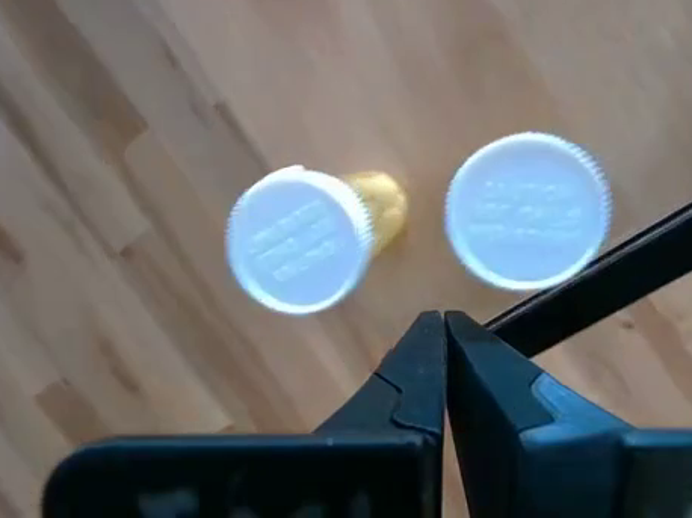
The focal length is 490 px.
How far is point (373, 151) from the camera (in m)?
0.15
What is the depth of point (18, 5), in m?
0.32
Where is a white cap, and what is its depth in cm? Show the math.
Position in the image: (529, 195)
Opposite edges: (446, 211), (609, 211)
Apparent size = 609 - 446 = 163 px
True size ~ 2.6 cm
Depth = focal length * true size / apparent size = 490 * 2.6 / 163 = 7.8 cm
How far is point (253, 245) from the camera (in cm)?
9.1
